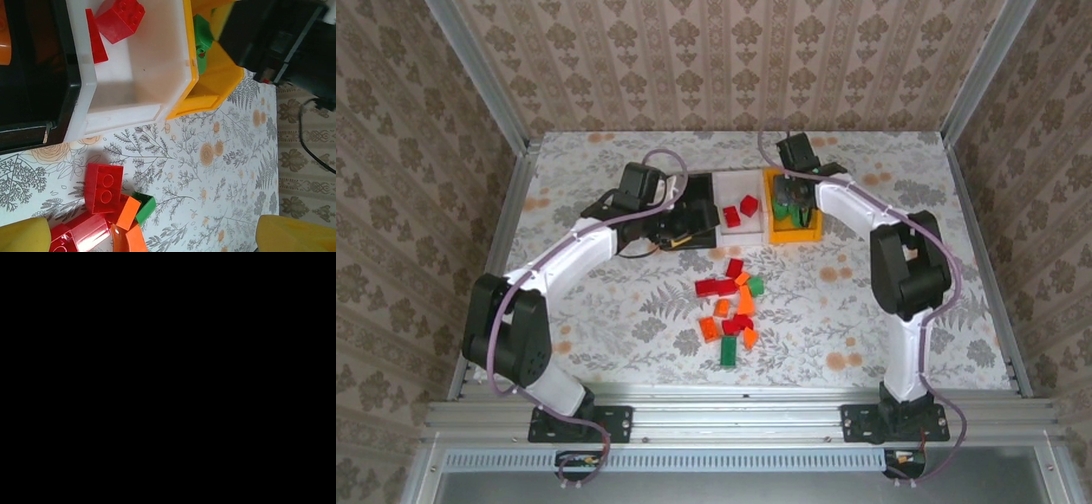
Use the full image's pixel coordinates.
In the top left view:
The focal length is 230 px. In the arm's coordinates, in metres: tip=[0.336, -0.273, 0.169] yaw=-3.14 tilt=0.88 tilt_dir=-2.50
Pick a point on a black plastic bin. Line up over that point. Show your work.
Black plastic bin: pixel (11, 127)
Going straight down, the gripper lands at: (32, 185)
Gap right in the image ≈ -0.027 m
Gap up in the image ≈ 0.048 m
Image right, in the arm's axes = (cos(yaw), sin(yaw)) = (cos(-3.14), sin(-3.14)) = (-1.000, -0.002)
Image up, in the arm's axes = (-sin(yaw), cos(yaw)) = (0.002, -1.000)
Move = gap right × image right + gap up × image up = -0.027 × (-1.000, -0.002) + 0.048 × (0.002, -1.000) = (0.027, -0.048) m
Goal = tip + move = (0.336, -0.273) + (0.027, -0.048) = (0.363, -0.321) m
Length of the move = √(0.027² + (-0.048)²) = 0.055 m
Lined up to begin with (within 0.02 m)? 0.055 ≥ 0.02, so no
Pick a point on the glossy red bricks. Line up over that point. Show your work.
Glossy red bricks: pixel (122, 18)
Going straight down, the gripper lands at: (32, 185)
Gap right in the image ≈ 0.064 m
Gap up in the image ≈ 0.156 m
Image right, in the arm's axes = (cos(yaw), sin(yaw)) = (cos(-3.14), sin(-3.14)) = (-1.000, -0.002)
Image up, in the arm's axes = (-sin(yaw), cos(yaw)) = (0.002, -1.000)
Move = gap right × image right + gap up × image up = 0.064 × (-1.000, -0.002) + 0.156 × (0.002, -1.000) = (-0.064, -0.156) m
Goal = tip + move = (0.336, -0.273) + (-0.064, -0.156) = (0.272, -0.429) m
Length of the move = √((-0.064)² + (-0.156)²) = 0.169 m
Lined up to begin with (within 0.02 m)? 0.169 ≥ 0.02, so no
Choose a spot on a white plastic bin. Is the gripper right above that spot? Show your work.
White plastic bin: pixel (85, 100)
Going straight down, the gripper lands at: (32, 185)
Gap right in the image ≈ 0.013 m
Gap up in the image ≈ 0.066 m
Image right, in the arm's axes = (cos(yaw), sin(yaw)) = (cos(-3.14), sin(-3.14)) = (-1.000, -0.002)
Image up, in the arm's axes = (-sin(yaw), cos(yaw)) = (0.002, -1.000)
Move = gap right × image right + gap up × image up = 0.013 × (-1.000, -0.002) + 0.066 × (0.002, -1.000) = (-0.013, -0.066) m
Goal = tip + move = (0.336, -0.273) + (-0.013, -0.066) = (0.323, -0.339) m
Length of the move = √((-0.013)² + (-0.066)²) = 0.067 m
Lined up (within 0.02 m)? 0.067 ≥ 0.02, so no
